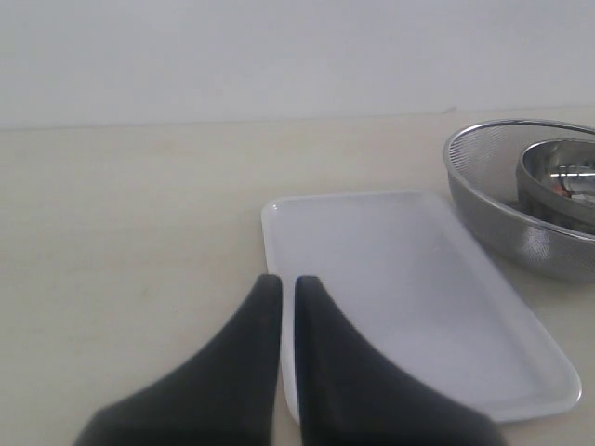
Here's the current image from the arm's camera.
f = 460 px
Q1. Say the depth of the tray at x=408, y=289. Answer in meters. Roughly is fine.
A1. About 0.38 meters from the camera.

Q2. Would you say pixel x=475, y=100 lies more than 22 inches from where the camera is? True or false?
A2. True

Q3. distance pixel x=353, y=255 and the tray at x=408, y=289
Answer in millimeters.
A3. Just about 59 millimeters.

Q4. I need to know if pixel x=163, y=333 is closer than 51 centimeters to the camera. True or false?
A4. True

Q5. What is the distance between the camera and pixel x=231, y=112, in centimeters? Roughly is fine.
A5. Looks like 66 centimeters.

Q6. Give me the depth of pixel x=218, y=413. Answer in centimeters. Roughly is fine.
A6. It's 6 centimeters away.

